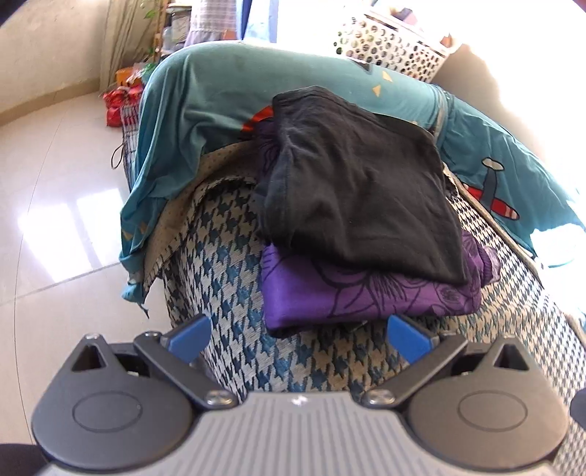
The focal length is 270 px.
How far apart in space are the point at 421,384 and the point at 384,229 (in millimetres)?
159

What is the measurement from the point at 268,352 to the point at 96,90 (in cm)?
237.5

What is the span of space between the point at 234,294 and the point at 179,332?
0.468ft

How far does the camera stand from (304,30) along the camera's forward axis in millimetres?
378

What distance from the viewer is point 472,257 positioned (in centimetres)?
28.4

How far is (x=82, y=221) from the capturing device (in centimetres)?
68.0

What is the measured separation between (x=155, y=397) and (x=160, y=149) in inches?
10.75

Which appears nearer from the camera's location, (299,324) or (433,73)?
(299,324)

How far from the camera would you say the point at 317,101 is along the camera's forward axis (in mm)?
236

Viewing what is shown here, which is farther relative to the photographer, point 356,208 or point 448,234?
point 448,234

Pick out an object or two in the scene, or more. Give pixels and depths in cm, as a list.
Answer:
- folded black garment [359,190]: 21.8 cm

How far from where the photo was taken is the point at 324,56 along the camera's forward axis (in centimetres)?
29.9

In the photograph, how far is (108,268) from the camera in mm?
610

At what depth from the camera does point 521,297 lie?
1.100 feet

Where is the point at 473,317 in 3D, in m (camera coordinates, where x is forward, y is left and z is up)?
(0.276, -0.210, -0.079)

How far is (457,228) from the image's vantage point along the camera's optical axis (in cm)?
25.3

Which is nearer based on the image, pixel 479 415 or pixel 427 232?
pixel 479 415

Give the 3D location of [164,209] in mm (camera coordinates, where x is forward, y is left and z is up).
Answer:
(286, 156, 49)
